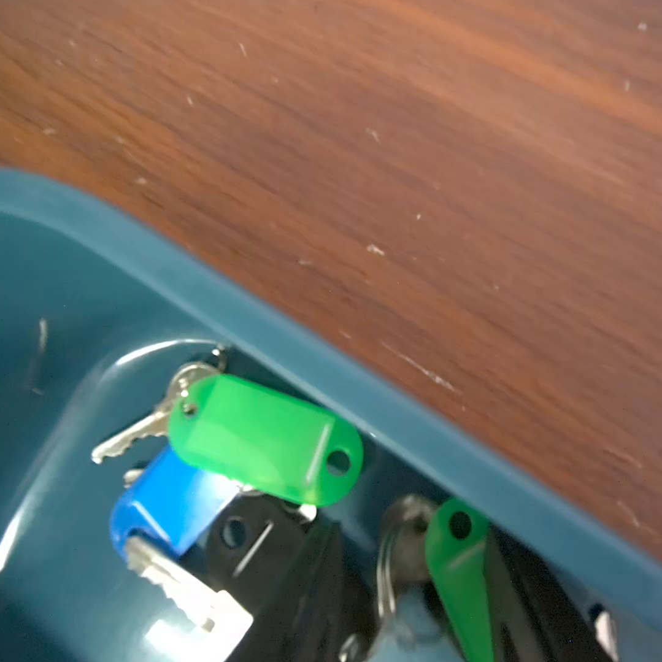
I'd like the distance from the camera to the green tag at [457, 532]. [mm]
That's 99 mm.
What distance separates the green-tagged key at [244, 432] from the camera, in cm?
That's 10.8 cm.
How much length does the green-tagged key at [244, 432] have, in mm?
Around 52 mm, longest side.
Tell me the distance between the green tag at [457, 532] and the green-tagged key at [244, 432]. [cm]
It comes to 5.8 cm.
